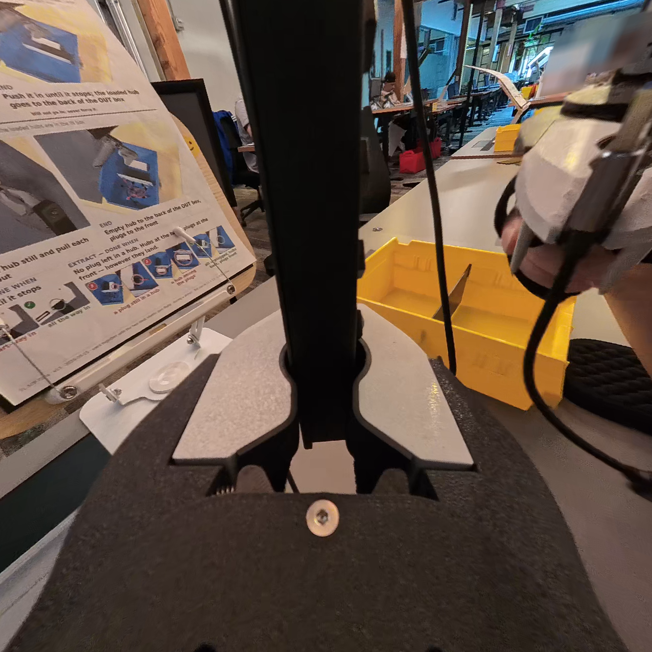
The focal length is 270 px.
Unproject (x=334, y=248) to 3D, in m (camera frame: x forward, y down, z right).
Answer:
(0.065, -0.019, 0.002)

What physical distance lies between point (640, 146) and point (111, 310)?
36.6 centimetres

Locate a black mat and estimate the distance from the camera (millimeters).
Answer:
(607,381), 329 millimeters

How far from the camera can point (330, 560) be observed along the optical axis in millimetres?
44

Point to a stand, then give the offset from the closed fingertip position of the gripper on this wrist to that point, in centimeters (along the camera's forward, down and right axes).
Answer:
(243, 266), offset (23.9, -7.5, -11.4)

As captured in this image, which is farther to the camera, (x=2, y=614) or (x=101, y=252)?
(x=101, y=252)

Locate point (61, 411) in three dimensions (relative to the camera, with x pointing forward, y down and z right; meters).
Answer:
(1.351, 0.423, -1.304)

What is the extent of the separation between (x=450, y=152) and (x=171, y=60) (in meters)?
4.62

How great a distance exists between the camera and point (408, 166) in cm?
428.7

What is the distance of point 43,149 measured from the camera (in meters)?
0.25

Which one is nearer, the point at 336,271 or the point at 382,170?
the point at 336,271

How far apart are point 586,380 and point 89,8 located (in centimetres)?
70.4

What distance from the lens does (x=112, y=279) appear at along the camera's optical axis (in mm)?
282

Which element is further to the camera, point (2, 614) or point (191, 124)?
point (191, 124)

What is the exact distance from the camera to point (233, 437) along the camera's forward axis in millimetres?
67

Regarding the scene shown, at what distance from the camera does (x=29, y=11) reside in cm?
26.0

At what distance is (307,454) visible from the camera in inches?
12.57

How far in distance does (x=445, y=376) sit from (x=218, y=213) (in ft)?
1.23

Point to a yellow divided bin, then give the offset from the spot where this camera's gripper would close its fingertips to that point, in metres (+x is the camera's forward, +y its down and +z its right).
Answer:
[469, 317], offset (0.330, -0.006, 0.250)

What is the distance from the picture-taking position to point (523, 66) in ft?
15.65

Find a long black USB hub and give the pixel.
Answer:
(307, 176)
